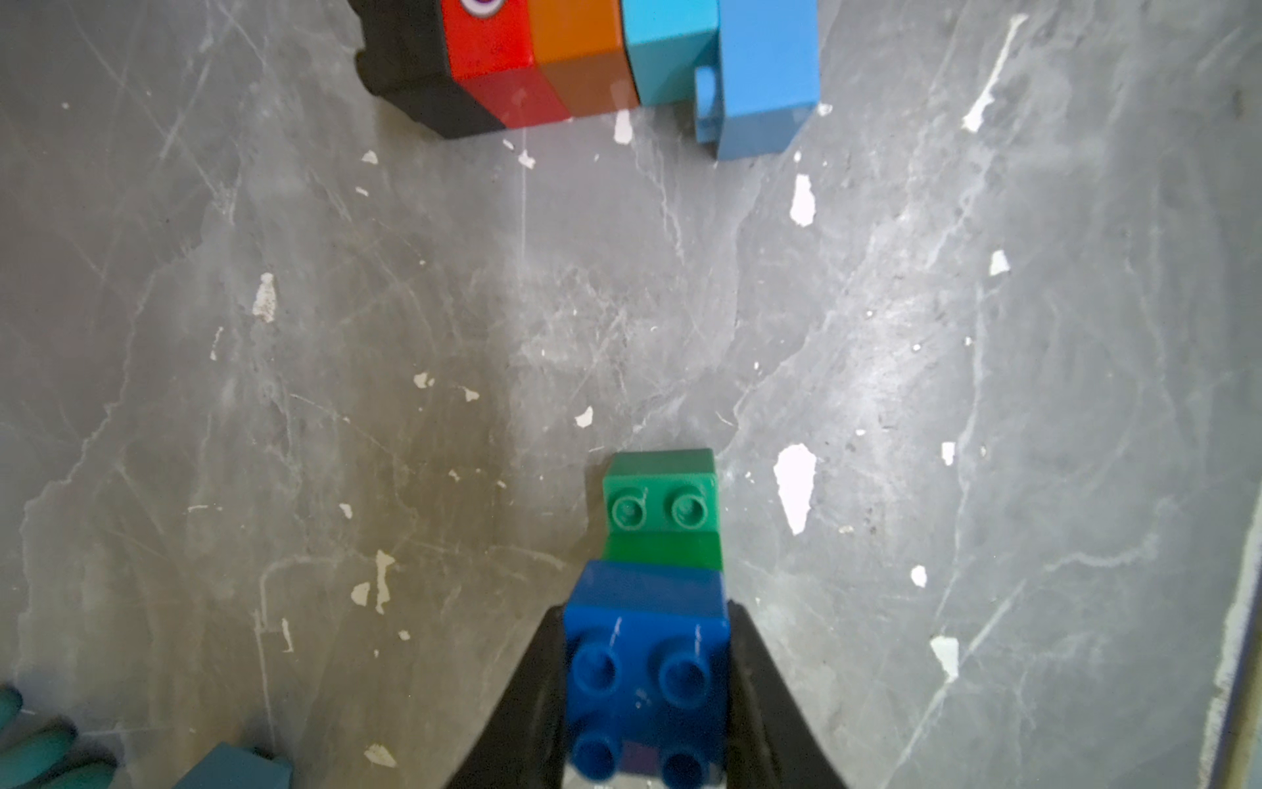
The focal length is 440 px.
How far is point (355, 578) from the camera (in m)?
0.161
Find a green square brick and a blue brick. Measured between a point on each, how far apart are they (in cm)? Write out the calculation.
Green square brick: pixel (659, 486), depth ≈ 11.5 cm
Blue brick: pixel (646, 615), depth ≈ 8.1 cm
Offset in the image plane ≈ 1.5 cm
Depth offset = 11.5 - 8.1 = 3.4 cm
Total distance = √(offset in the image plane² + depth offset²) = √(1.5² + 3.4²) = 3.7 cm
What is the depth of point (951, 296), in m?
0.121
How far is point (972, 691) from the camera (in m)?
0.139
